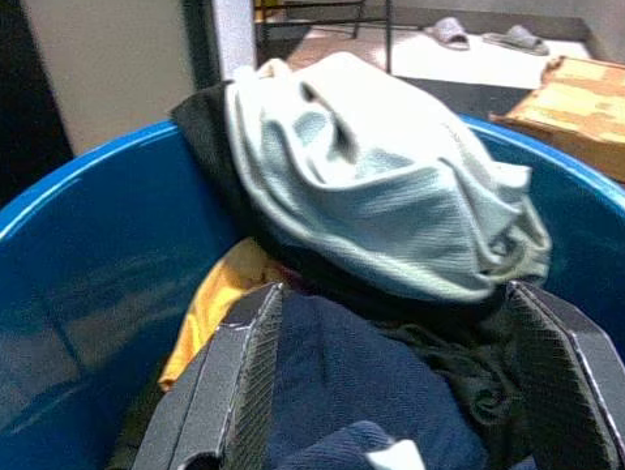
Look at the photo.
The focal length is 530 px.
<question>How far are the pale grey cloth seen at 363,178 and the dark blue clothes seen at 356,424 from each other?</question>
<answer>10.8 cm</answer>
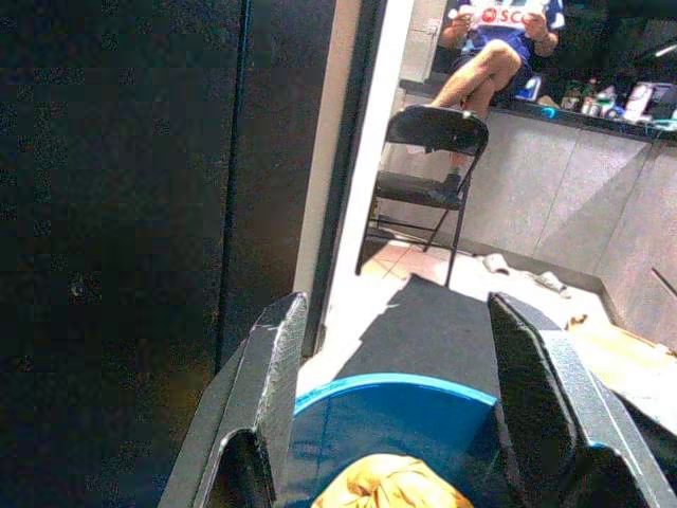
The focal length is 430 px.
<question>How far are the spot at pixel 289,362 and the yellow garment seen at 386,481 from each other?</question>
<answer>34.9 cm</answer>
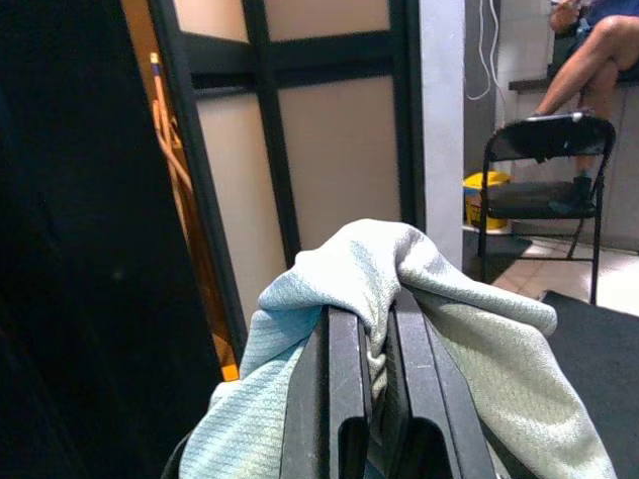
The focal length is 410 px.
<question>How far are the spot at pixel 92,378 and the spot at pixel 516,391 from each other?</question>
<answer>29.4 cm</answer>
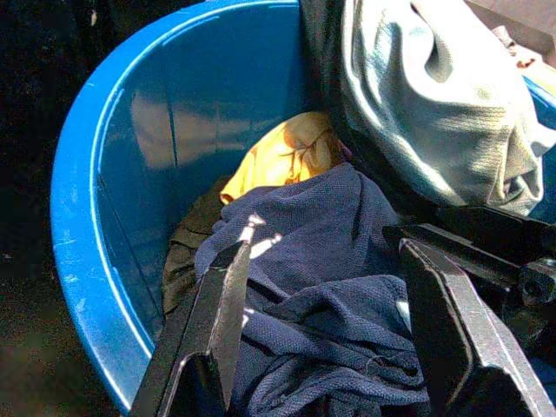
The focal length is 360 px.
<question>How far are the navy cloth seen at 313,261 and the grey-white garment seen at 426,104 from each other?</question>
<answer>10.8 cm</answer>
